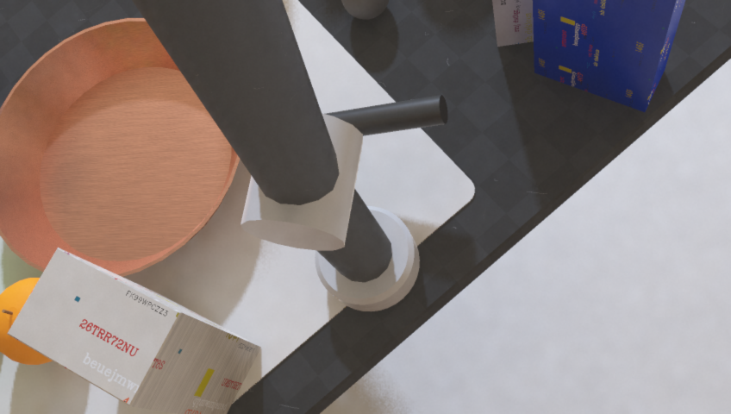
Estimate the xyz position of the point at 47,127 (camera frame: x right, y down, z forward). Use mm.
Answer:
(-294, -74, 730)

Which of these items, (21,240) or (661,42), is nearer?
(661,42)

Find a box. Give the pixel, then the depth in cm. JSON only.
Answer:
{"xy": [132, 340], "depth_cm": 49.2}

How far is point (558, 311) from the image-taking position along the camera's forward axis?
1.482 m

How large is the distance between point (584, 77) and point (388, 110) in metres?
0.159

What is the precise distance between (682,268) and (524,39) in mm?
953

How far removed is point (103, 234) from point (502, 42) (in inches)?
14.97

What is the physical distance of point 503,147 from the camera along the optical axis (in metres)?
0.641

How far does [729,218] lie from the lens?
57.83 inches

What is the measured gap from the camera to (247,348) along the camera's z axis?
0.606 meters

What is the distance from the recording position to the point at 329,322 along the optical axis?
627mm

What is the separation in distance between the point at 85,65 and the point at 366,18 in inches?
10.41

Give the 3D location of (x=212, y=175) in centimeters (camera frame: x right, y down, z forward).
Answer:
(-13.3, -2.7, 68.4)

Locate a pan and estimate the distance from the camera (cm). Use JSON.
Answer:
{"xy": [126, 151], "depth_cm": 71.0}

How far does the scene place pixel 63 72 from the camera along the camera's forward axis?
0.724m

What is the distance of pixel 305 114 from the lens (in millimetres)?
337

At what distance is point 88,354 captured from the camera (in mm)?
495

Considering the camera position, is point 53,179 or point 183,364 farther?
point 53,179

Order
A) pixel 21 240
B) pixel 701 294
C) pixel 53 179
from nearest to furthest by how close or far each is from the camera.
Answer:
pixel 21 240, pixel 53 179, pixel 701 294
